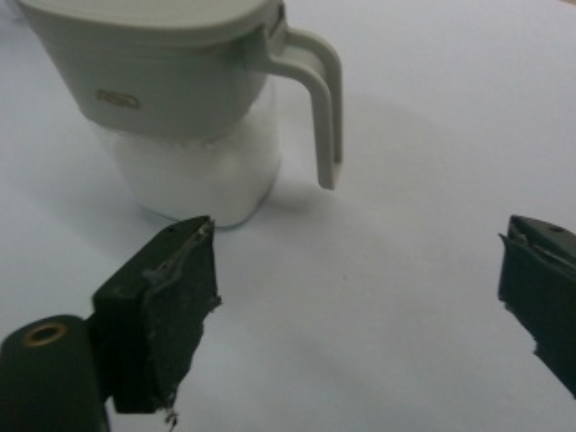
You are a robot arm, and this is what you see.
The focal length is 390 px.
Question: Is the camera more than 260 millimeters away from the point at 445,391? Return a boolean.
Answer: False

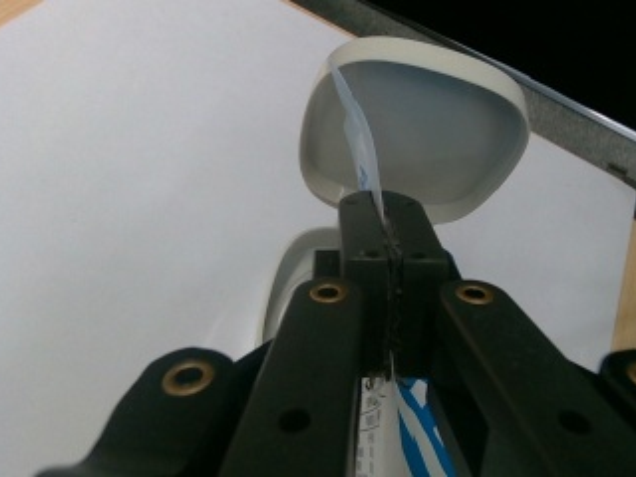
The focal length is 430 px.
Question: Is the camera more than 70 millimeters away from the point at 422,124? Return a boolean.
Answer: True

